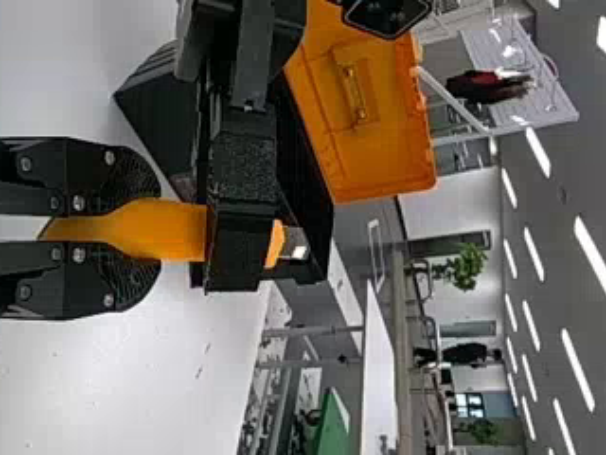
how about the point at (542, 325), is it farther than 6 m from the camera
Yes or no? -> Yes.
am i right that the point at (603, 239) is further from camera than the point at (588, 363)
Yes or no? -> No.
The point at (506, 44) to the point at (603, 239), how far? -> 4.23 m.
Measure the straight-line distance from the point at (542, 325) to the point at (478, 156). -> 3.60 m.
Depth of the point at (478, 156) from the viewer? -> 8.90 m.
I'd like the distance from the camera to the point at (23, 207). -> 0.14 m.
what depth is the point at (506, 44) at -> 1.41 m.
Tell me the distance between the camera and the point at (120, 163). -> 0.18 m.
